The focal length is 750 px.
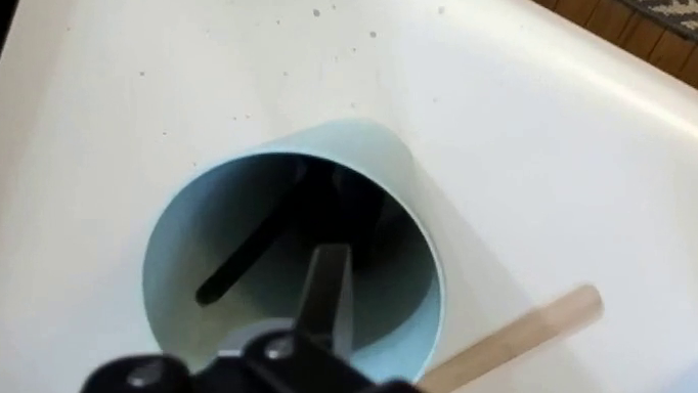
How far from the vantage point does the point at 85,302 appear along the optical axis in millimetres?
382

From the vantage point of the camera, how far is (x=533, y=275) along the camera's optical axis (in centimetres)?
33.9

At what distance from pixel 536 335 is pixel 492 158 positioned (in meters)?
0.09

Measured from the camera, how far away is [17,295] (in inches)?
15.28

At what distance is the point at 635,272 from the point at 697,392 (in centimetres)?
6.8

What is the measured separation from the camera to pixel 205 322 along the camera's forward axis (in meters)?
0.26

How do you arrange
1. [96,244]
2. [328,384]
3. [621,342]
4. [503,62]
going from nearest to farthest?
1. [328,384]
2. [503,62]
3. [621,342]
4. [96,244]

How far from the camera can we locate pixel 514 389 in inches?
14.00

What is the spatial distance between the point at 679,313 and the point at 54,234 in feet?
0.97

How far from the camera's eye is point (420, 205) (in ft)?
1.11

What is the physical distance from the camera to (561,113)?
317 mm

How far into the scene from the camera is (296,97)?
0.34 m

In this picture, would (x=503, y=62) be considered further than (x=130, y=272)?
No

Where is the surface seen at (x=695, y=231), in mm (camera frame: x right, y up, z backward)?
(153, -16, -321)

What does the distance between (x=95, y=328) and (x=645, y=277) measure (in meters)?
0.27

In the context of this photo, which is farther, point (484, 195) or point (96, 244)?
point (96, 244)

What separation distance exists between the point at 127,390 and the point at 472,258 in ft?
0.82

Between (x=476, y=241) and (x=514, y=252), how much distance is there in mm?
18

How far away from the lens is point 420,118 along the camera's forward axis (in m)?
0.33

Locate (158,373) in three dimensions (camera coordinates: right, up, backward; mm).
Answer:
(-27, -25, -109)

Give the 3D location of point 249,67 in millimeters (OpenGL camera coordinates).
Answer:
(-43, 57, -335)

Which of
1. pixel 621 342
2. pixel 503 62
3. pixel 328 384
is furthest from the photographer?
pixel 621 342

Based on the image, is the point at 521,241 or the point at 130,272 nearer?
the point at 521,241
